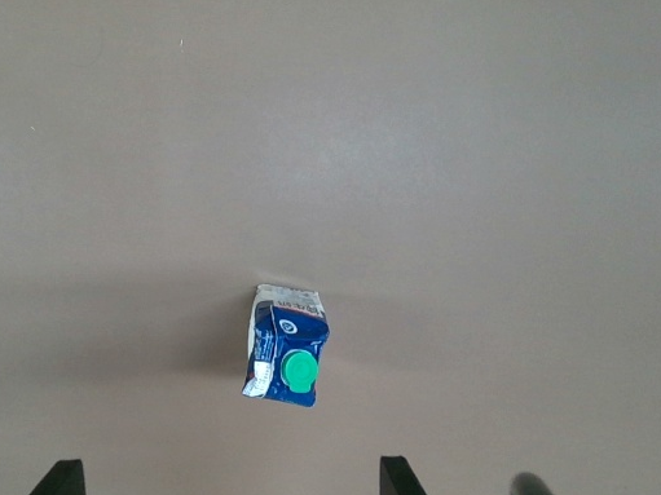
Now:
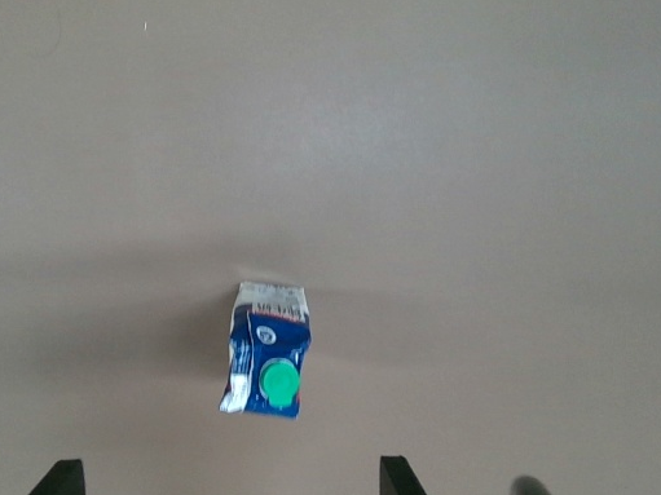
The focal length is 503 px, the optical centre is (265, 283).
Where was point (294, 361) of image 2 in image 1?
[313, 351]
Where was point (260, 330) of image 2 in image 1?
[282, 321]
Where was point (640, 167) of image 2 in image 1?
[637, 190]
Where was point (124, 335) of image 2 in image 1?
[145, 331]
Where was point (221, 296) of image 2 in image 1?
[240, 297]
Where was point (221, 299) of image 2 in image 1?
[240, 299]
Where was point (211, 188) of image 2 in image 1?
[235, 194]
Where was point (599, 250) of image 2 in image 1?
[598, 266]
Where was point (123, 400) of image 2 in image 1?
[140, 393]
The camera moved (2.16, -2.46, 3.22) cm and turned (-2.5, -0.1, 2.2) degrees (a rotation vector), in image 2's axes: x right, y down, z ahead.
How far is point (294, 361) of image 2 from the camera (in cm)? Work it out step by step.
Same point in image 1: (313, 351)
Lens distortion: small
With the camera's turn undone = (313, 351) rotated by (2.5, 0.1, -2.2) degrees = (316, 327)
Parallax in y = 327 − 361 = -34 px
Pixels from centre = 327 − 283 = 44 px
Depth = (focal length × move down − pixels from centre × move ahead) ÷ parallax = (503 × (-2.46) − 44 × 3.22) ÷ (-34) = (-1237.38 − 141.68) ÷ (-34) = -1379.06 ÷ (-34) = 40.6 cm
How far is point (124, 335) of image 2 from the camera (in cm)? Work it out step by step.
Same point in image 1: (145, 331)
Lens distortion: small
With the camera's turn undone = (145, 331) rotated by (2.5, 0.1, -2.2) degrees = (148, 313)
Parallax in x = 148 − 124 = 24 px
Pixels from centre = 148 − 265 = -117 px
Depth = (focal length × move right − pixels from centre × move ahead) ÷ parallax = (503 × 2.16 − (-117) × 3.22) ÷ 24 = (1086.48 − (-376.74)) ÷ 24 = 1463.22 ÷ 24 = 61.0 cm
